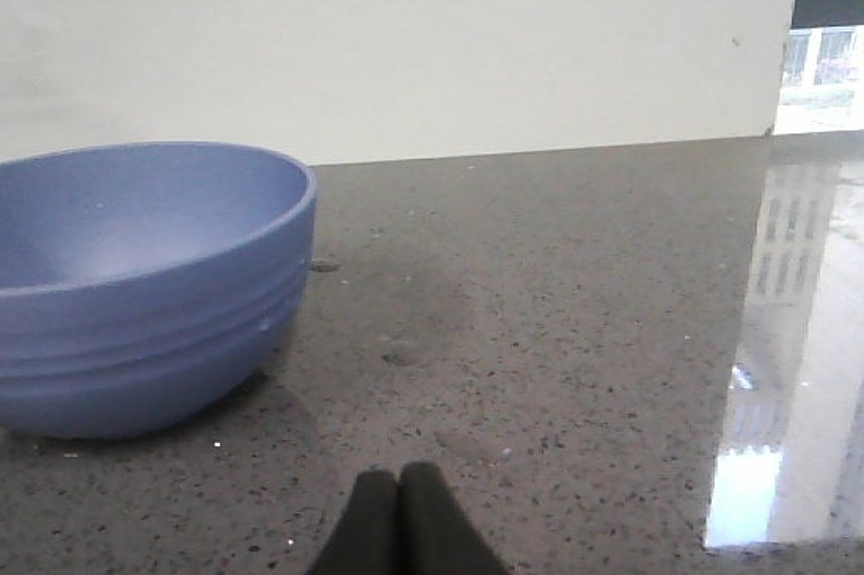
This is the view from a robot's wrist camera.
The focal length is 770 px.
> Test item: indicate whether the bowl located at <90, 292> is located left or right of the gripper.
left
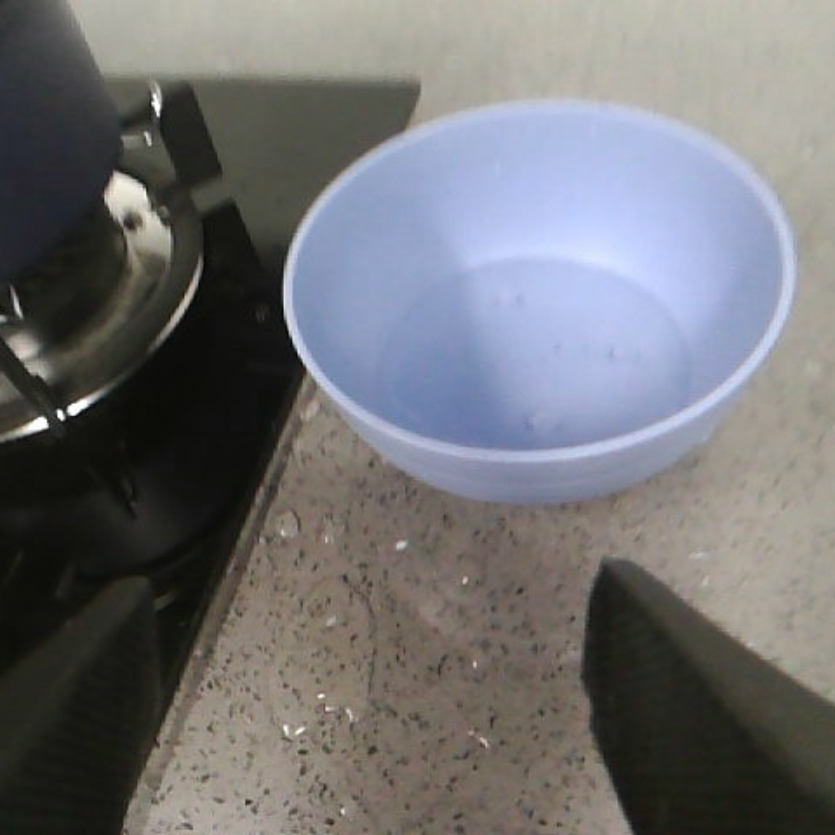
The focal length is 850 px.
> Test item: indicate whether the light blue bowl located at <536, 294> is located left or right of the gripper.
right
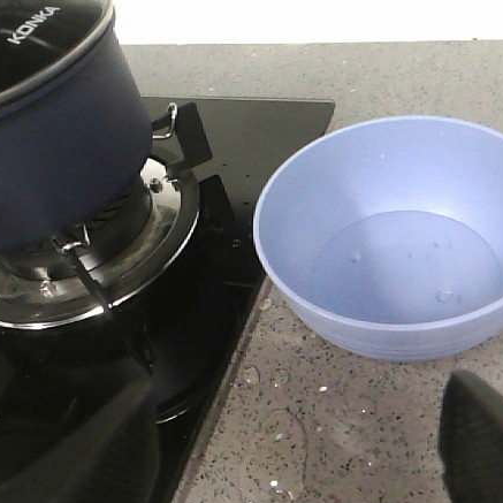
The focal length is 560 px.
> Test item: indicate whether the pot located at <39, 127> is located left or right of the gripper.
left
